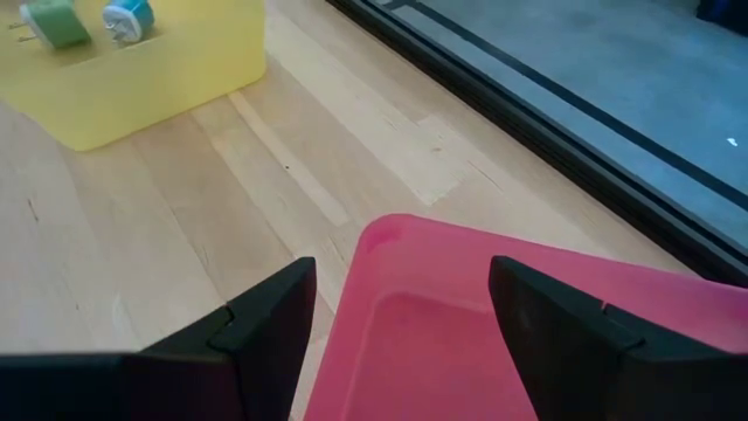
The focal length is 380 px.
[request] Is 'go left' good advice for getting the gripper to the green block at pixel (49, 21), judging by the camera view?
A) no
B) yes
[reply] B
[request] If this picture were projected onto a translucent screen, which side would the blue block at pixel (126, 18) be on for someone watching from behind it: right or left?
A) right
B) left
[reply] A
